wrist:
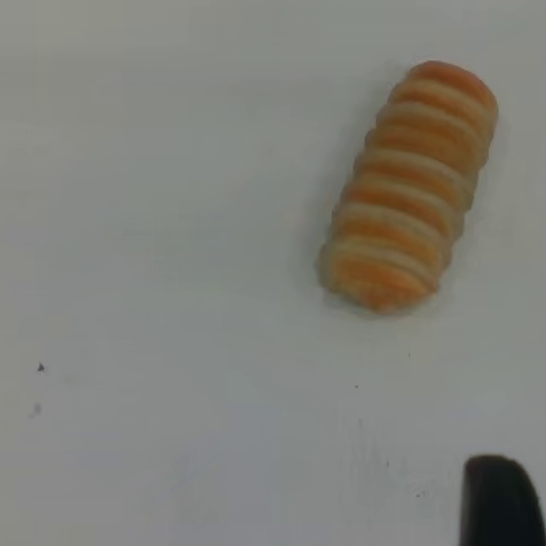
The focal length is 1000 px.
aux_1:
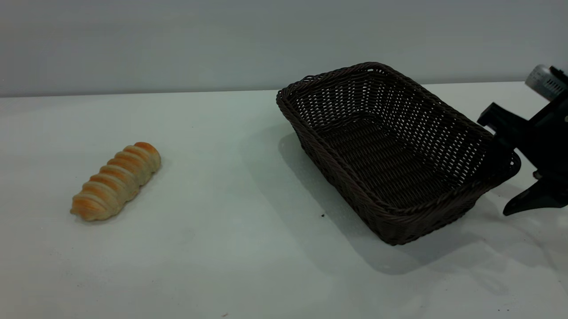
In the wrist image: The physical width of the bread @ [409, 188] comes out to 6.4 cm.
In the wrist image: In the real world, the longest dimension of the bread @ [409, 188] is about 14.3 cm.
